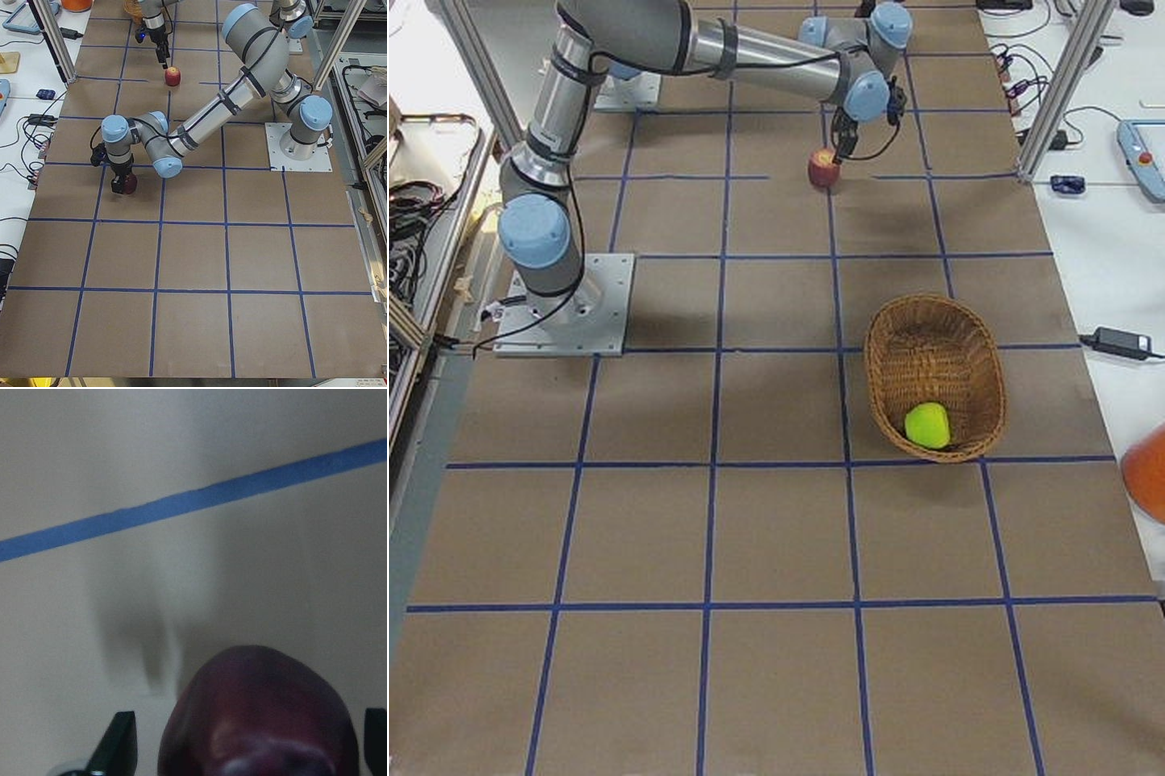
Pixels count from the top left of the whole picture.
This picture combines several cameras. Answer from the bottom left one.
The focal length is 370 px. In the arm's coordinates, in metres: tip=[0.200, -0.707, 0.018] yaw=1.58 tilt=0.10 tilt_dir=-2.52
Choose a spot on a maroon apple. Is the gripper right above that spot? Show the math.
Maroon apple: at (257, 702)
Spot straight below the gripper: (248, 718)
Gap right in the image ≈ 0.004 m
Gap up in the image ≈ 0.013 m
Image right, in the arm's axes = (cos(yaw), sin(yaw)) = (cos(1.58), sin(1.58)) = (-0.009, 1.000)
Image up, in the arm's axes = (-sin(yaw), cos(yaw)) = (-1.000, -0.009)
Move = gap right * image right + gap up * image up = 0.004 * (-0.009, 1.000) + 0.013 * (-1.000, -0.009) = (-0.013, 0.004) m
Target = tip + move = (0.200, -0.707) + (-0.013, 0.004) = (0.187, -0.703) m
Distance to move = sqrt((-0.013)^2 + 0.004^2) = 0.014 m
Lined up (within 0.02 m)? 0.014 < 0.02, so yes
